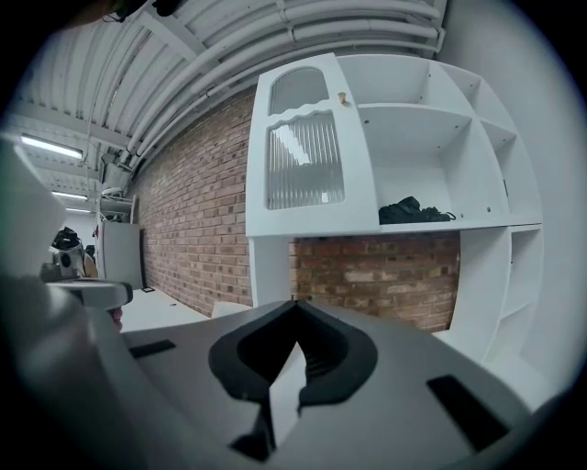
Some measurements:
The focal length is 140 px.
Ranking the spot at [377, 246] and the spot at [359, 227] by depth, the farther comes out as the spot at [377, 246].
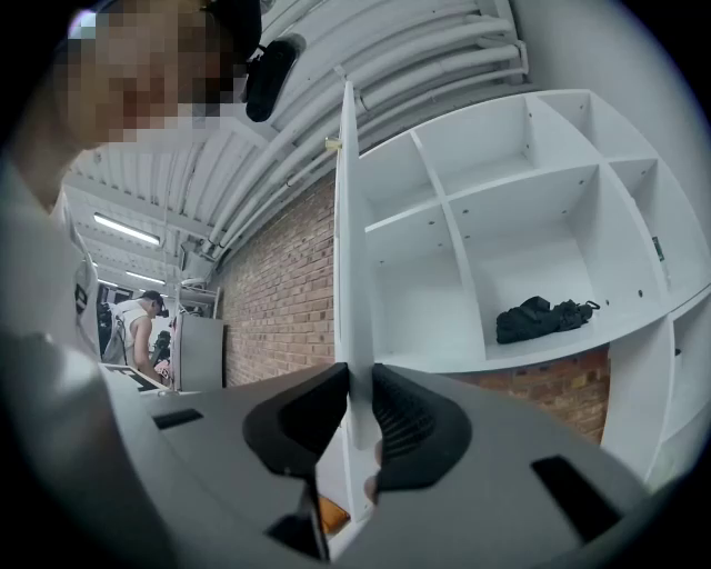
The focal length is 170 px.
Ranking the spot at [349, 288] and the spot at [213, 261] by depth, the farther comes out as the spot at [213, 261].
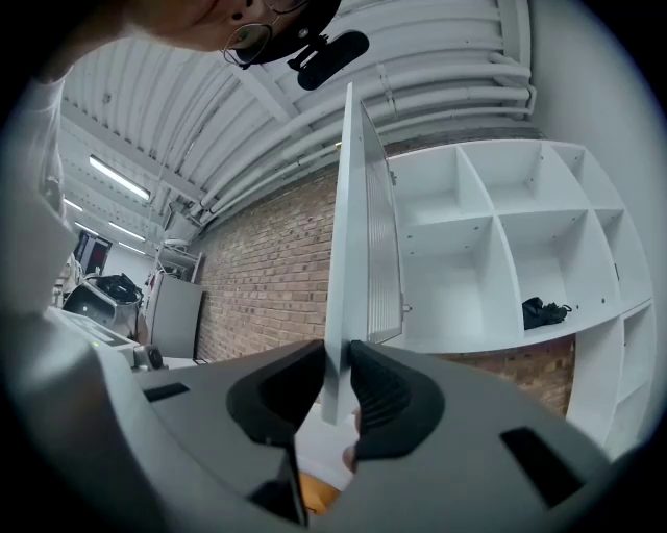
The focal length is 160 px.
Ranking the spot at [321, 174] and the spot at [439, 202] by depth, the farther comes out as the spot at [321, 174].
